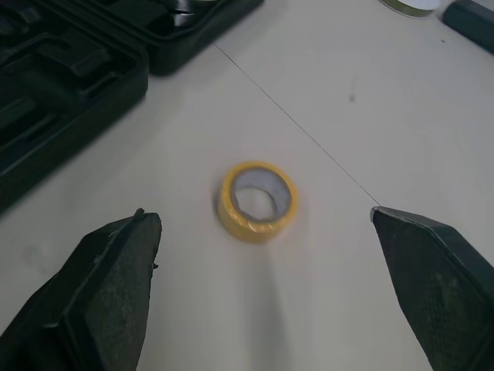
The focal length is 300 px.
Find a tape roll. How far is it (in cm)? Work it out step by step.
Location: (261, 175)
Endpoints: (258, 161), (258, 242)
Apparent size = 242 - 161 = 81 px
Physical size ≈ 4.5 cm
Distance from the camera = focal length * physical size / apparent size = 300 * 4.5 / 81 = 16.7 cm
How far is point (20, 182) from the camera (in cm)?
13.6
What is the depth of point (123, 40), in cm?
18.4
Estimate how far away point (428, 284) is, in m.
0.07
